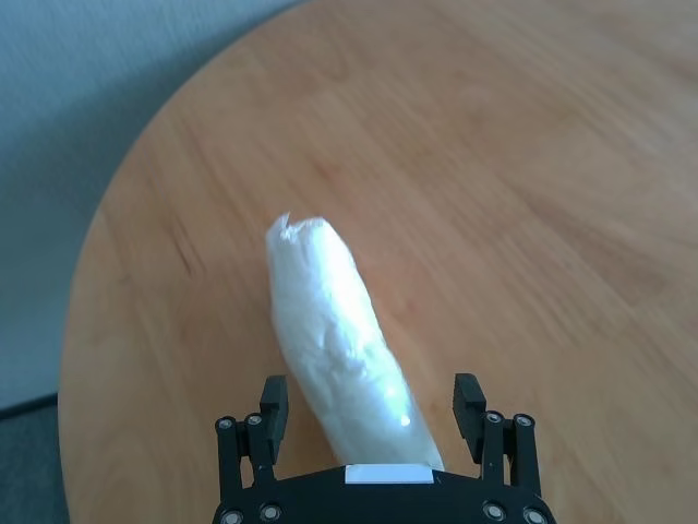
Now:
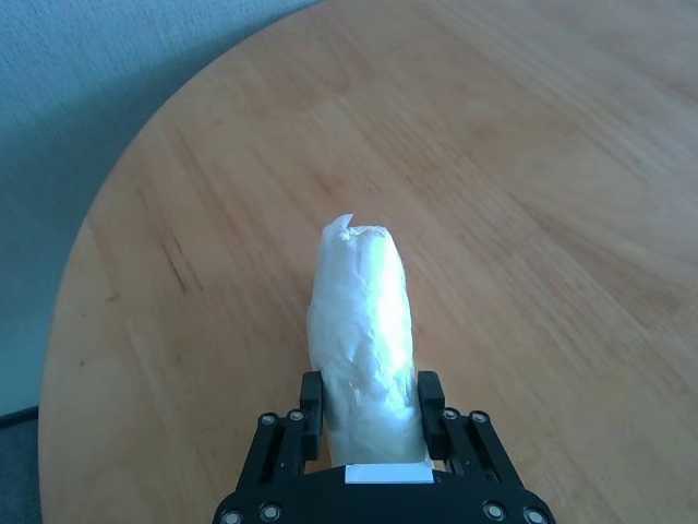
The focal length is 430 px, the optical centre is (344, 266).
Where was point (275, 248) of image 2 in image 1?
hidden
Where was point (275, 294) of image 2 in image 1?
hidden
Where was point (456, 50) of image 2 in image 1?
[454, 37]
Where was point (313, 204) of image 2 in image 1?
[311, 190]
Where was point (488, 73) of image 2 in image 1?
[485, 59]
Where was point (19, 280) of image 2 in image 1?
[42, 268]
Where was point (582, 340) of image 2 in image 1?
[568, 317]
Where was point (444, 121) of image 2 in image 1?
[440, 108]
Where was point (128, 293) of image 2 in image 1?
[137, 274]
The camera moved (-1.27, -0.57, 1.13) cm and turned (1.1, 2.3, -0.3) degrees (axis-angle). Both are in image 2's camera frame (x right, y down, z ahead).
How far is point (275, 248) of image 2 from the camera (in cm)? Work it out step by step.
Same point in image 1: hidden, so can't triangulate
Depth by eye ≈ 24.8 cm
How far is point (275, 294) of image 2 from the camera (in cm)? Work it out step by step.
Same point in image 1: hidden, so can't triangulate
Depth by eye ≈ 23.4 cm
